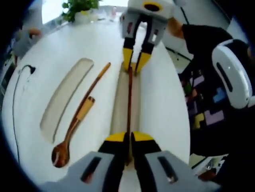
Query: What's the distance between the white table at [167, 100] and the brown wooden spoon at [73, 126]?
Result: around 223mm
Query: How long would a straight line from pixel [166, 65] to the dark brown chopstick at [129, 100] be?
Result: around 211mm
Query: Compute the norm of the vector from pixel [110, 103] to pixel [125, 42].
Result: around 125mm
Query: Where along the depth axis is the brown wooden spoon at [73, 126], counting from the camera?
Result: around 122mm
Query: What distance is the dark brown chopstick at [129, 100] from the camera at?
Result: around 173mm
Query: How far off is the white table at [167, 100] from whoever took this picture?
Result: around 202mm
